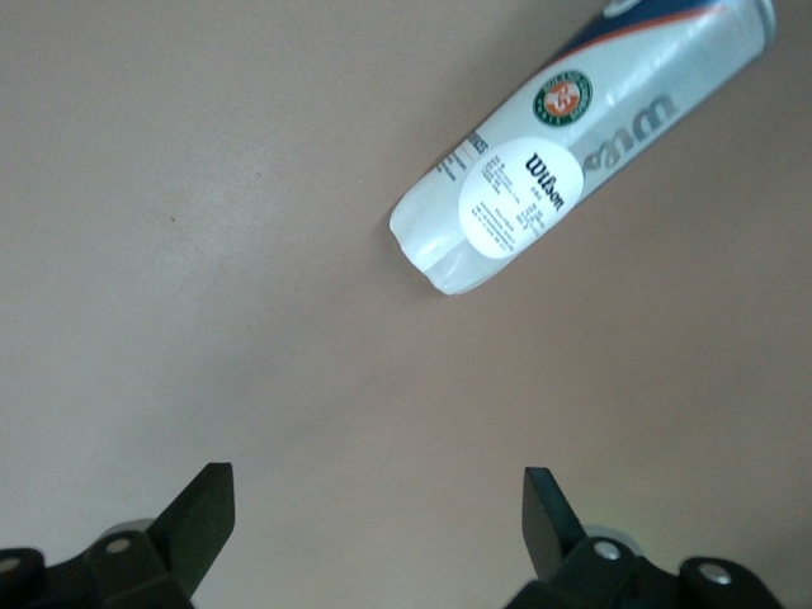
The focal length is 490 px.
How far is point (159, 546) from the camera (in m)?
0.113
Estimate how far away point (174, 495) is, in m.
0.459
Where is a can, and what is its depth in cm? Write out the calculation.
Position in the image: (558, 166)
Edges: (540, 71), (621, 168)
Size in pixels = √((621 − 540)² + (168 − 71)²) = 126 px
True size ≈ 6.8 cm
Distance = focal length × true size ÷ size in pixels = 490 × 6.8 ÷ 126 = 26.4 cm
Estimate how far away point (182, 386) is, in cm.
40.4
